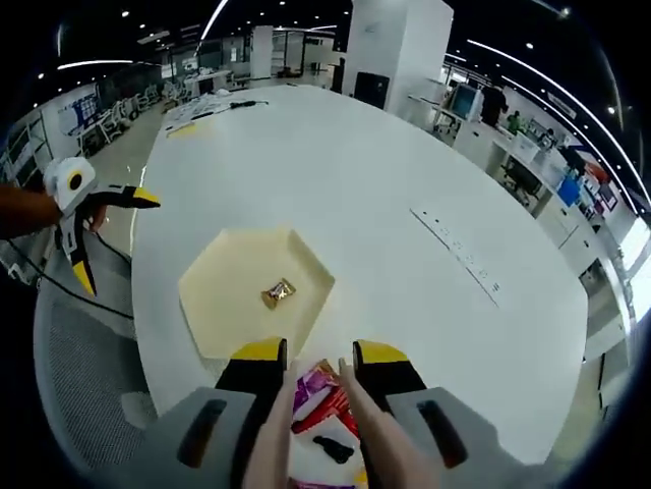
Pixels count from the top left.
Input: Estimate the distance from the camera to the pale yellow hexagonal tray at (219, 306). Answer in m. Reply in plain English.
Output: From where the picture was taken, the pale yellow hexagonal tray at (219, 306) is about 0.270 m away.
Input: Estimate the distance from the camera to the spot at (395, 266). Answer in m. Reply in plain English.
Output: From where the picture was taken, the spot at (395, 266) is about 0.346 m away.
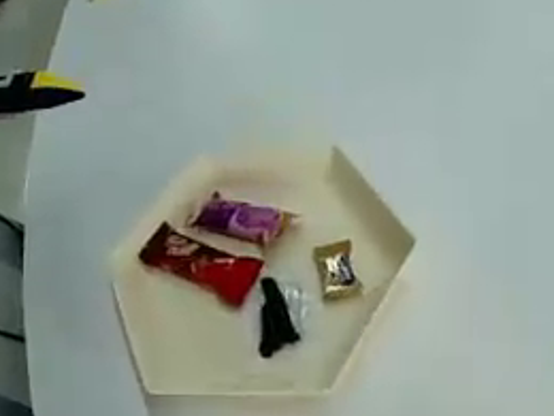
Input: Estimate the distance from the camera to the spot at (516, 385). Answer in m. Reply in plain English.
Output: From where the picture was taken, the spot at (516, 385) is about 0.235 m away.
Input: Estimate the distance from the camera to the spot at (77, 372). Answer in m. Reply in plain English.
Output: From where the picture was taken, the spot at (77, 372) is about 0.309 m away.
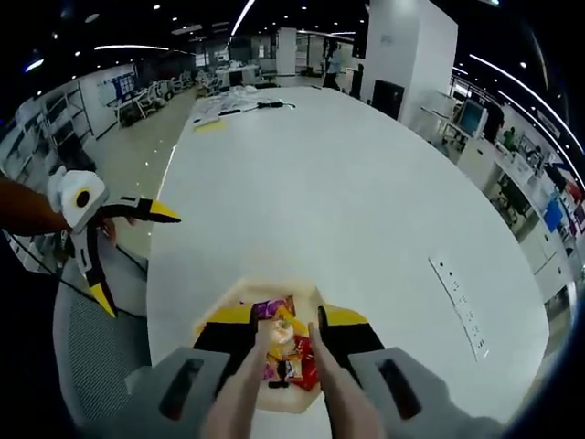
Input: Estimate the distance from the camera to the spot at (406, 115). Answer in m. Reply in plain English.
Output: From where the picture was taken, the spot at (406, 115) is about 2.004 m away.
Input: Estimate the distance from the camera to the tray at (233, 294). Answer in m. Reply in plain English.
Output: From where the picture was taken, the tray at (233, 294) is about 0.269 m away.
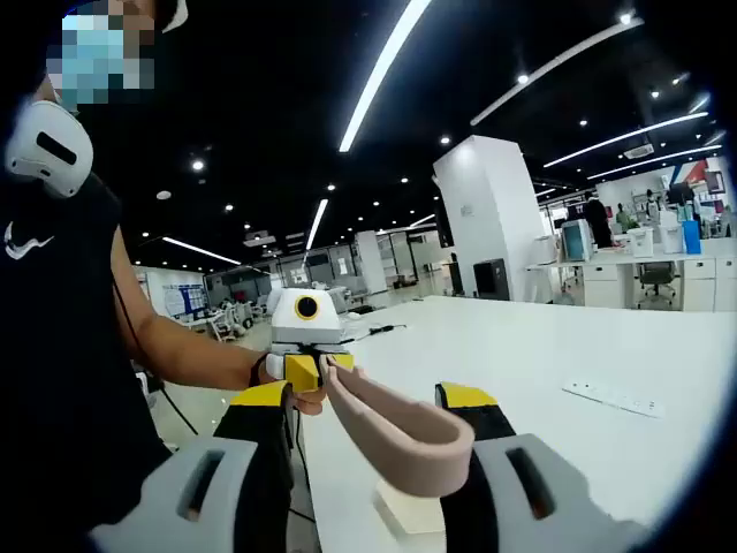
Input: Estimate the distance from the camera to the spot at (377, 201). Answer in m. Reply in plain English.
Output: From where the picture was taken, the spot at (377, 201) is about 5.010 m away.
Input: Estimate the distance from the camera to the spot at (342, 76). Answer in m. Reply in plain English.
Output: From where the picture was taken, the spot at (342, 76) is about 1.678 m away.
